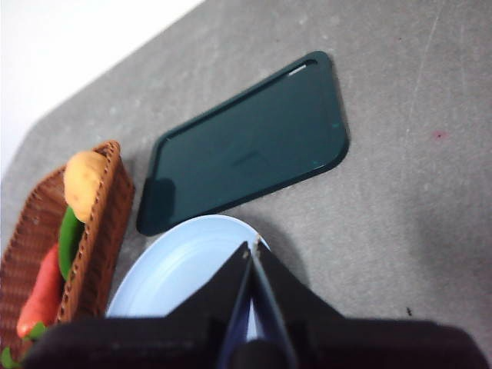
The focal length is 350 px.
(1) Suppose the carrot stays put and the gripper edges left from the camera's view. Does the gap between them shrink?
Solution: yes
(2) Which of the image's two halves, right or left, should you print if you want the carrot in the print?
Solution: left
